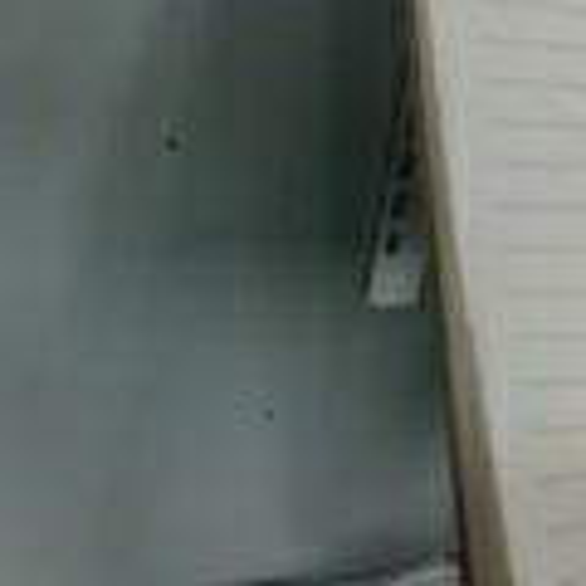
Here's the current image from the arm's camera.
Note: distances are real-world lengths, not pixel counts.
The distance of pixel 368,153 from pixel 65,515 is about 193 mm.
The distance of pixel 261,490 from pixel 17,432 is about 107 mm.
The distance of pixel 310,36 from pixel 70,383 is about 153 mm.
